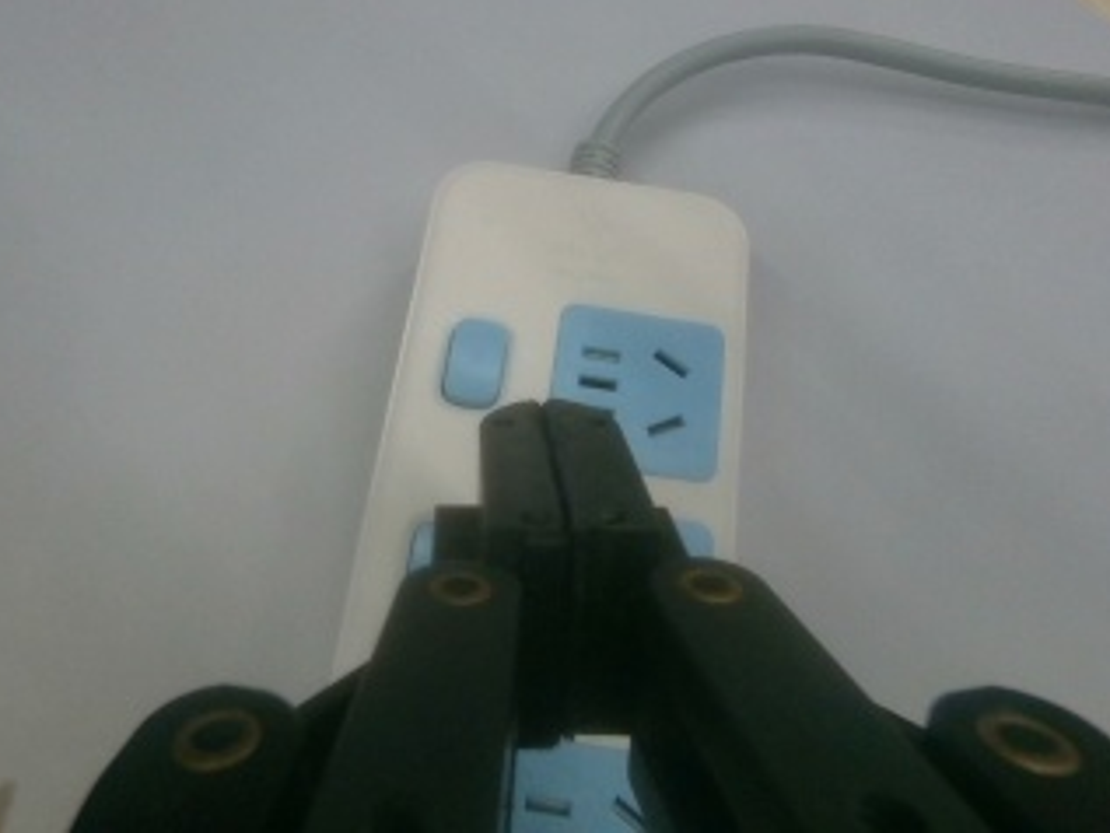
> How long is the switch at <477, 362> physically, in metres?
0.019 metres
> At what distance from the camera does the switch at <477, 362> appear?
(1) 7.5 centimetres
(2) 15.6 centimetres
(2) 15.6 centimetres
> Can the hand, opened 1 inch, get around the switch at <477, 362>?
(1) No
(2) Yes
(2) Yes
